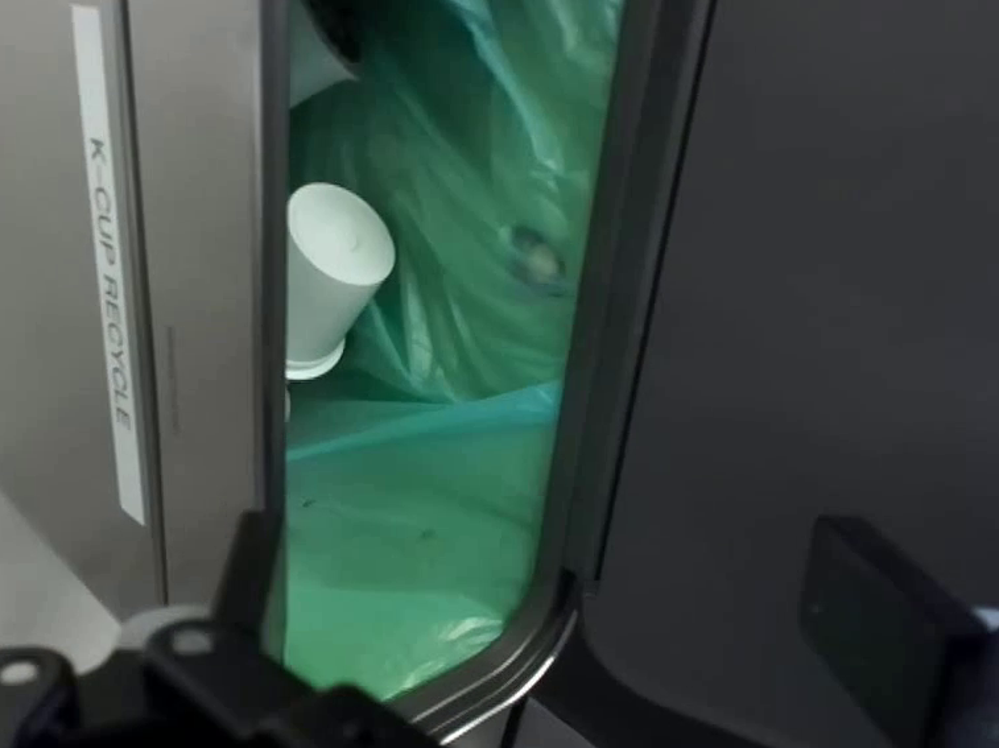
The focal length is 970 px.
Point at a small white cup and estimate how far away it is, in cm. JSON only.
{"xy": [341, 265], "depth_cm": 28.8}
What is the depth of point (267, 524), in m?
0.15
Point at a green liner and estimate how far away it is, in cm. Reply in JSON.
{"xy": [420, 537], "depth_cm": 31.2}
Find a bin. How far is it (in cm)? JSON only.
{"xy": [37, 234], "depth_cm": 24.5}
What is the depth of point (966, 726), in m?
0.09
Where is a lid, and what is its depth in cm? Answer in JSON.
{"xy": [869, 259], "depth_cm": 21.4}
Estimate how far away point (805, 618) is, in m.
0.16
